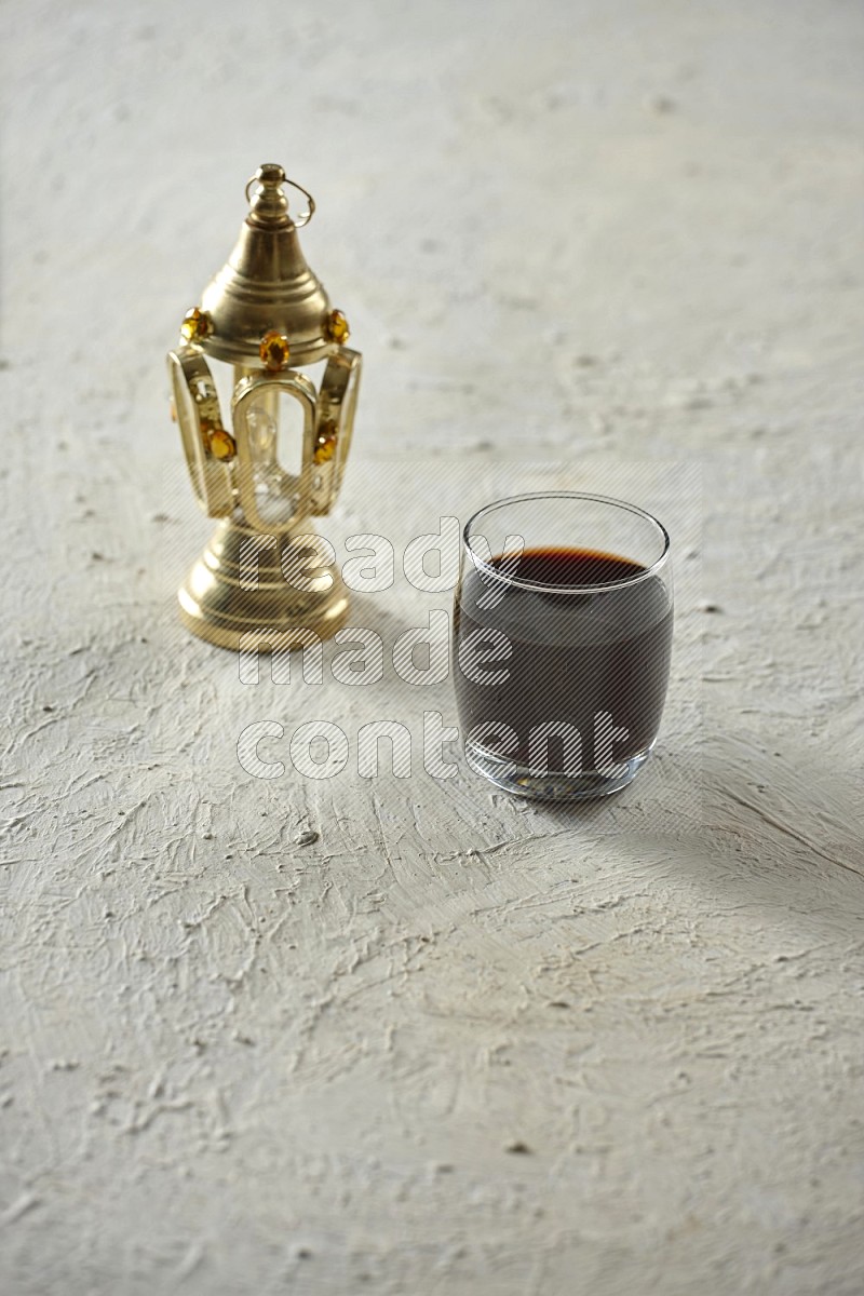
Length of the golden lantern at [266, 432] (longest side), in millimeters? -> The true length of the golden lantern at [266, 432], not its pixel size, is 179mm.
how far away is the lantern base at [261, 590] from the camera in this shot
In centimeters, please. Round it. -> The distance between the lens and the lantern base at [261, 590] is 86cm.
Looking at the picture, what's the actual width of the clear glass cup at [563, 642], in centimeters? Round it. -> Width-wise, the clear glass cup at [563, 642] comes in at 7cm.
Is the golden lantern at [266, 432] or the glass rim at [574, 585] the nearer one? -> Comparing the golden lantern at [266, 432] with the glass rim at [574, 585], the nearer to the camera is the glass rim.
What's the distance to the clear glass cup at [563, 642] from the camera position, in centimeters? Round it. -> Along the camera's viewing axis, the clear glass cup at [563, 642] is 74cm out.
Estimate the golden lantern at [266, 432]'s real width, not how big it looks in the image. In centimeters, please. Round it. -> The real width of the golden lantern at [266, 432] is roughly 6cm.
